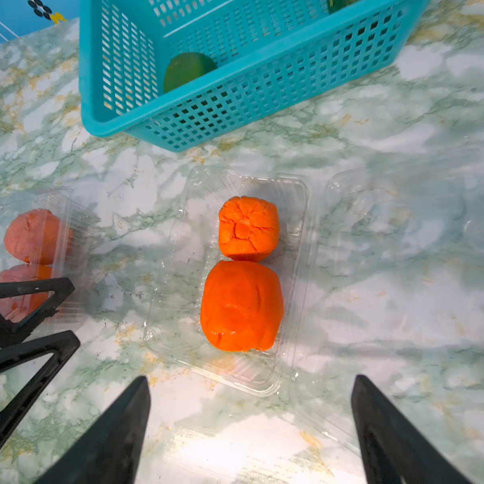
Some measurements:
The true width of the orange at (243, 306) is seventy millimetres.
The breadth of the container at (176, 338) is about one hundred fifty millimetres.
The distance from the camera to the container at (176, 338) is two hundred ninety-one millimetres.
The orange at (243, 306) has a depth from the camera of two hundred fourteen millimetres.
The direct distance between the orange at (243, 306) and the teal basket at (286, 51) works out to one hundred ninety-one millimetres.
The estimated depth of the teal basket from the camera is two hundred fifteen millimetres.
